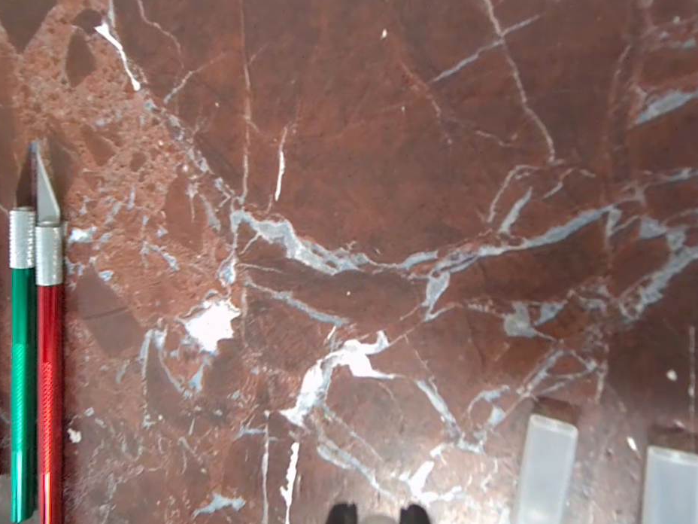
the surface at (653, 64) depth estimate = 11 cm
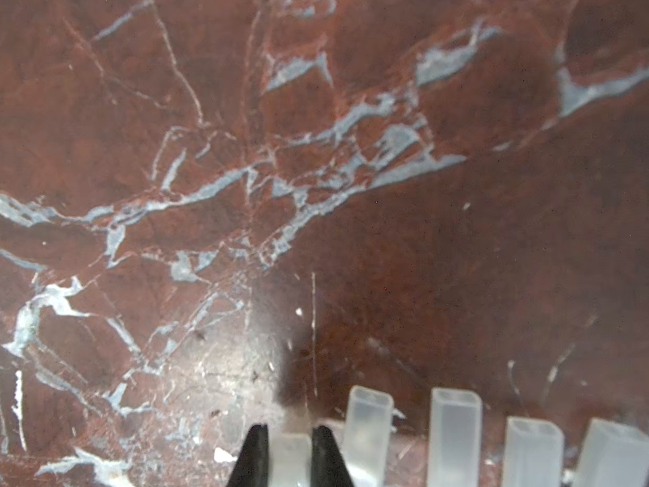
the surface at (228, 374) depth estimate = 11 cm
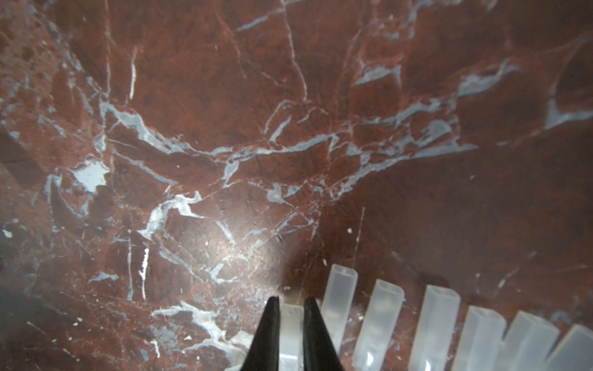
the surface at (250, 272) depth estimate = 11 cm
